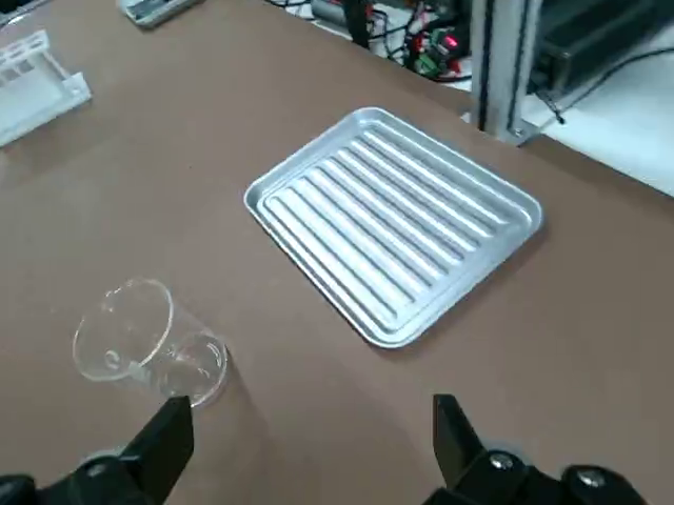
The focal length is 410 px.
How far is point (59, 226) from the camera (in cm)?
53.0
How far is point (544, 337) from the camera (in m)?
0.313
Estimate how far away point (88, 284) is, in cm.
45.9
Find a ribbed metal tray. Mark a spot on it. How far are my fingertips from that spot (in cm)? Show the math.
Where the fingertips would meet: pixel (316, 397), depth ≈ 15.6 cm
Ribbed metal tray: pixel (394, 223), depth ≈ 40.5 cm
Forward = object depth − fingertip depth = 40.5 − 15.6 = 24.9 cm
Right of the fingertips ≈ 6.4 cm
Down from the fingertips ≈ -8.5 cm
Distance = √(forward² + right² + down²) = √(24.9² + 6.4² + (-8.5)²) = 27.1 cm
